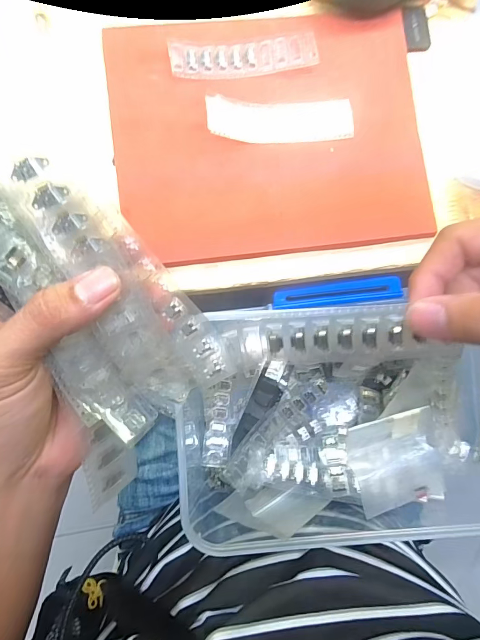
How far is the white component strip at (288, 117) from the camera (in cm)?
27.0
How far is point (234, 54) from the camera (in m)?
0.27
